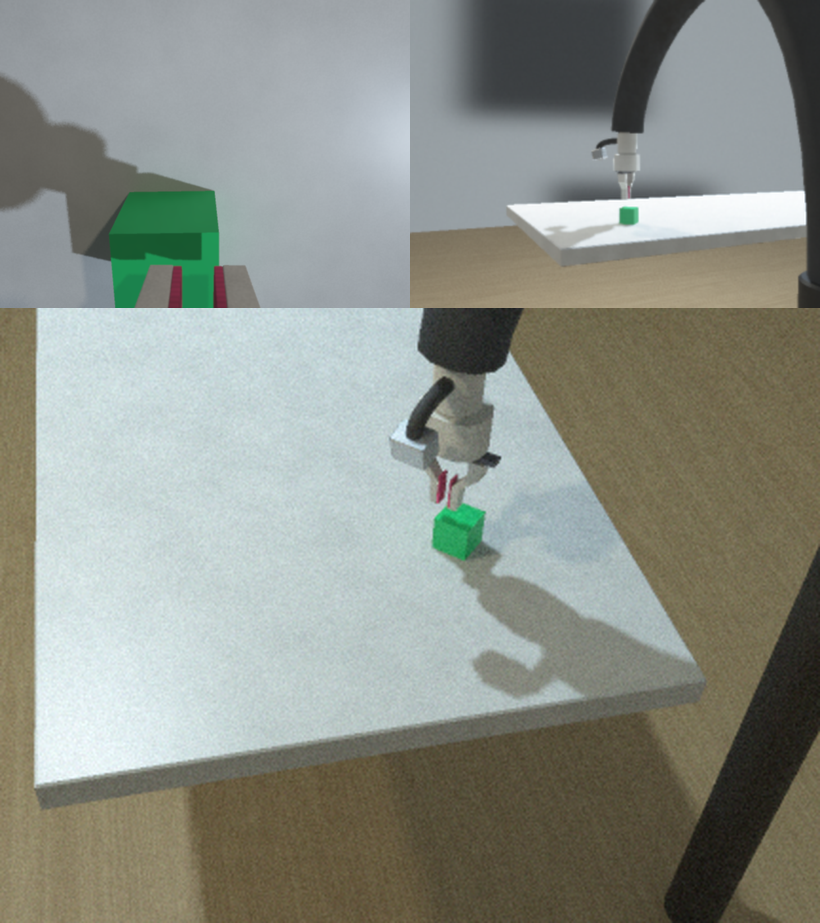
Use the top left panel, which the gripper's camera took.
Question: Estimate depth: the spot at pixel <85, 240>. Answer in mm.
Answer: 150

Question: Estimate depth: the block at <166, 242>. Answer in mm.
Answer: 112

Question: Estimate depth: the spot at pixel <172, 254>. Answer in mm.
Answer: 114

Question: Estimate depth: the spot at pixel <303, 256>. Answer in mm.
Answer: 153

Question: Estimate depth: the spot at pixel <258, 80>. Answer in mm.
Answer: 133

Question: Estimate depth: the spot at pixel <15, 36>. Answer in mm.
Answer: 127

